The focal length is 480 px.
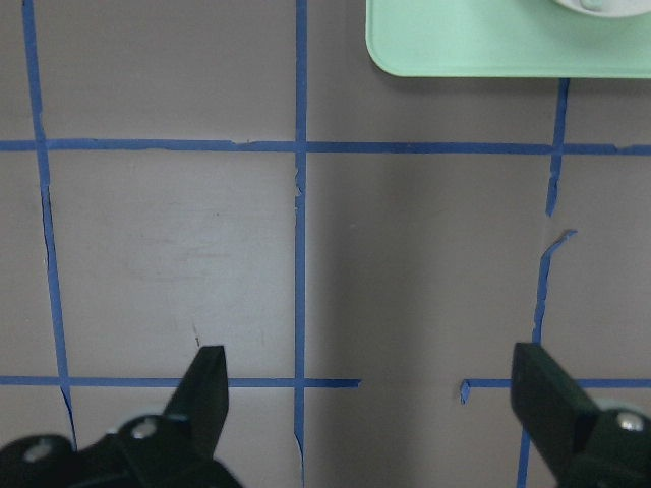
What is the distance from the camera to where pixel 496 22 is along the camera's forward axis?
1.382ft

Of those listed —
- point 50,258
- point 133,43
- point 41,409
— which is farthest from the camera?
point 41,409

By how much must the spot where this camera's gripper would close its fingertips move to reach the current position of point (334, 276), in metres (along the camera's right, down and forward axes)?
(-0.011, -0.006, 0.309)

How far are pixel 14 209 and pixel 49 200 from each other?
35 millimetres

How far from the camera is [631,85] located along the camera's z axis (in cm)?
43.5

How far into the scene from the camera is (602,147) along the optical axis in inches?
17.57

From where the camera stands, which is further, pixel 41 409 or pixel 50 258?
pixel 41 409

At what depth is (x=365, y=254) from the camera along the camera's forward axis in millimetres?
465

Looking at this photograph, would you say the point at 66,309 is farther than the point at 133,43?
Yes

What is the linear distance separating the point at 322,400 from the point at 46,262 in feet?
1.00

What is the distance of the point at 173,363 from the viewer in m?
0.48

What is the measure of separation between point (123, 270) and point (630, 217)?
0.49m

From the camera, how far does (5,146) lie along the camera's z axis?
1.444 feet

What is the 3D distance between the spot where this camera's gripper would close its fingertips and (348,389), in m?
0.35

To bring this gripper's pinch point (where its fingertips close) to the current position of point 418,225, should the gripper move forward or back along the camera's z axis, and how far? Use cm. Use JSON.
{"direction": "forward", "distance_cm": 30.0}

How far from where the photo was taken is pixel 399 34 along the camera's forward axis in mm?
423

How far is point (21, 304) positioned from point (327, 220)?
1.028 feet

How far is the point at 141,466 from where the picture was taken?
8.7 cm

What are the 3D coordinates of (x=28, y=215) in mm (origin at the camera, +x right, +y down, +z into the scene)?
(-290, -26, 452)

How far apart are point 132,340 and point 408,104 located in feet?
1.16

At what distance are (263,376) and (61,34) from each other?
1.220 feet

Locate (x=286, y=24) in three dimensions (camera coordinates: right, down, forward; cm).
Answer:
(-4.2, -19.4, 42.3)

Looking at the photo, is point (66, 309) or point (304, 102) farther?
point (66, 309)

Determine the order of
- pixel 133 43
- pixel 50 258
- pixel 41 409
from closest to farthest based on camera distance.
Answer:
pixel 133 43 → pixel 50 258 → pixel 41 409

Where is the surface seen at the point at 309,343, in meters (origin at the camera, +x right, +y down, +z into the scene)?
(-0.024, 0.102, 0.482)

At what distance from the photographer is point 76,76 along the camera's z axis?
430mm

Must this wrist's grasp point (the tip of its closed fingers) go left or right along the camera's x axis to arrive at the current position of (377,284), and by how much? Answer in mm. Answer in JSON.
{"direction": "right", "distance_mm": 32}
